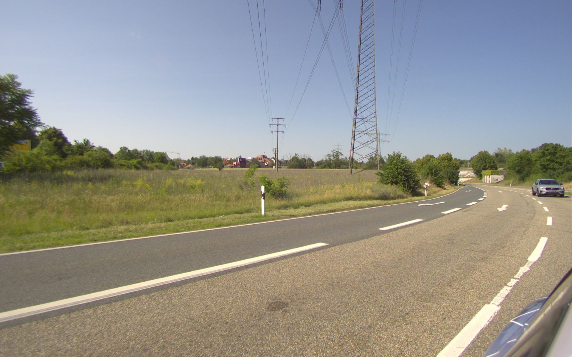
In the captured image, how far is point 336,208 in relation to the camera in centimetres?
1342

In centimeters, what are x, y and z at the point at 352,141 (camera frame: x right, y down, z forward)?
(1526, -704, 6397)

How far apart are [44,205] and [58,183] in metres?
14.5

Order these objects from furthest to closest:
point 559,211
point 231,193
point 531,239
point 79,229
point 231,193 → point 559,211 → point 79,229 → point 531,239

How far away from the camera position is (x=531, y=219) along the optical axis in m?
10.9

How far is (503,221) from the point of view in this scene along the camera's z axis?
402 inches

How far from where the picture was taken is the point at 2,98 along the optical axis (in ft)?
81.5

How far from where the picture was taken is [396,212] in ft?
41.2

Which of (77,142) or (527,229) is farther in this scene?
(77,142)

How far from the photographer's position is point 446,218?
10.8 meters

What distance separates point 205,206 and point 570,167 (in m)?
79.8

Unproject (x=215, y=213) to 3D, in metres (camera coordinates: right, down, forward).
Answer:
(-2.57, 1.44, 11.42)

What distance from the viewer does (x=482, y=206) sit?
1555 cm

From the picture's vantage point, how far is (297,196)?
1768 centimetres

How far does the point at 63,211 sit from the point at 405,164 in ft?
88.3

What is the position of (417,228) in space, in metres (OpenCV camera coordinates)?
(3.91, 1.50, 8.56)

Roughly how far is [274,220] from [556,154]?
7733 cm

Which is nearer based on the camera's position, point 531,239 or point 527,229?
point 531,239

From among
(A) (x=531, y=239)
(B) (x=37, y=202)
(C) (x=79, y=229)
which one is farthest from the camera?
(B) (x=37, y=202)

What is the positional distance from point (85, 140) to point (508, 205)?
65.0 metres

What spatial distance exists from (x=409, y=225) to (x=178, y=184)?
1823cm

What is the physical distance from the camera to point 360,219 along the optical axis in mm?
10505

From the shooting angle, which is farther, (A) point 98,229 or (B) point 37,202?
(B) point 37,202
